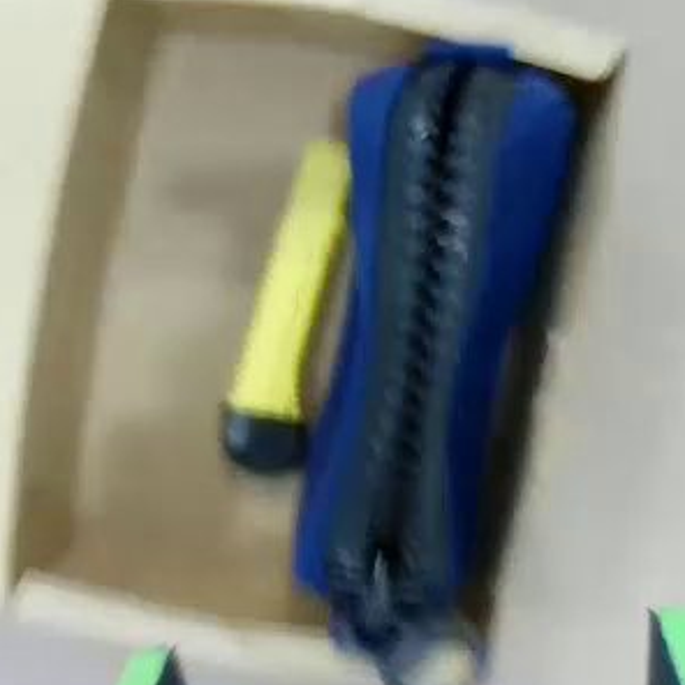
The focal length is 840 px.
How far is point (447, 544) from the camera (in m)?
0.270
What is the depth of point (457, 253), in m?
0.245
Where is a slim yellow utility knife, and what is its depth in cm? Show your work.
Position in the image: (292, 297)
Endpoints: (256, 471), (323, 139)
Span in pixels = sqrt((323 - 256)^2 + (471 - 139)^2) = 339 px
Actual span ≈ 14.4 cm
Distance = focal length * actual span / span in pixels = 840 * 14.4 / 339 = 35.7 cm
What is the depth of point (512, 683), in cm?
39.3
